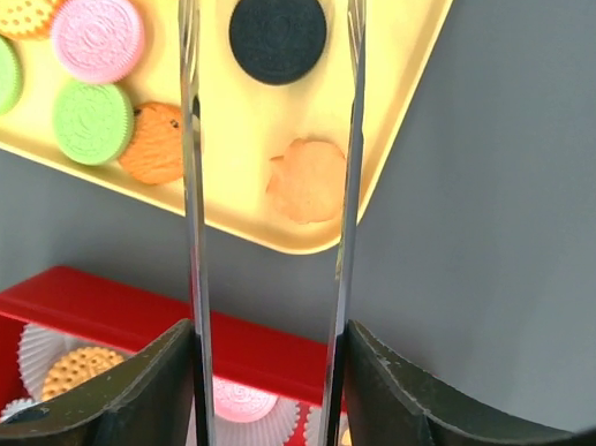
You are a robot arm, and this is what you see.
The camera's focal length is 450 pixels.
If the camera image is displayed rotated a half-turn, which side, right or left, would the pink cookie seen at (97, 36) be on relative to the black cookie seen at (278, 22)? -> right
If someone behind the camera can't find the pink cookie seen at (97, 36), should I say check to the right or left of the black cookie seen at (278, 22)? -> left
